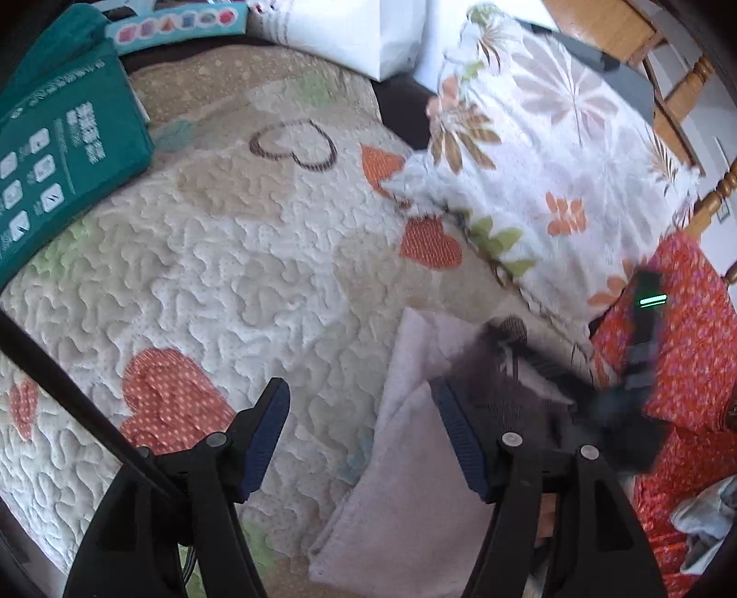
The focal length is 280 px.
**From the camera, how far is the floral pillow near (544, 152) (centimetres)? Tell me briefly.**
The estimated depth of the floral pillow near (544, 152) from the camera is 27.6 centimetres.

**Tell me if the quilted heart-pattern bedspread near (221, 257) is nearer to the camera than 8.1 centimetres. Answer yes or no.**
No.

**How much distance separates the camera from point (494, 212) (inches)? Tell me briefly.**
The z-distance from the camera to point (494, 212) is 12.9 inches.

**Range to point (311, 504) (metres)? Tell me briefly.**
In camera coordinates, point (311, 504) has a depth of 0.153 metres.

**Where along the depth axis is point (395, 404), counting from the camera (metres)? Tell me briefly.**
Point (395, 404) sits 0.208 metres from the camera.

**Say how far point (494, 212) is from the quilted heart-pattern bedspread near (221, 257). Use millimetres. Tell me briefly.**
Measured point to point, point (494, 212) and the quilted heart-pattern bedspread near (221, 257) are 321 millimetres apart.

